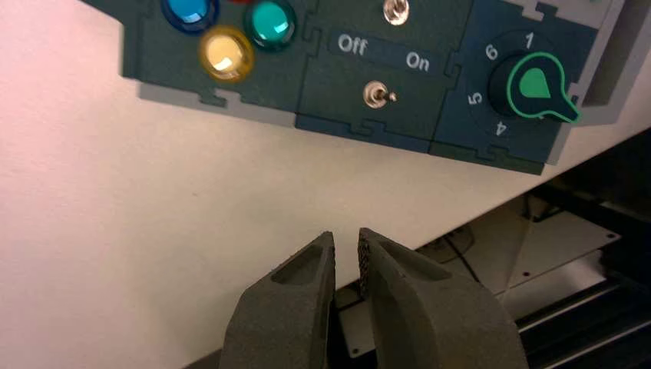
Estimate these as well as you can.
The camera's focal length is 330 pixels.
What's the range from the camera to the green-marked knob in metres? Reply in plain English.

It's roughly 0.225 m from the lens.

For my lab report, what is the width of the bottom switch in metres? Reply in plain English.

0.019 m or so.

distance from the green-marked knob at (535, 86) to the bottom switch at (376, 94) in metres? Reply in plain English.

~0.108 m

What's the depth of the bottom switch in this frame in metres? Reply in plain English.

Close to 0.236 m.

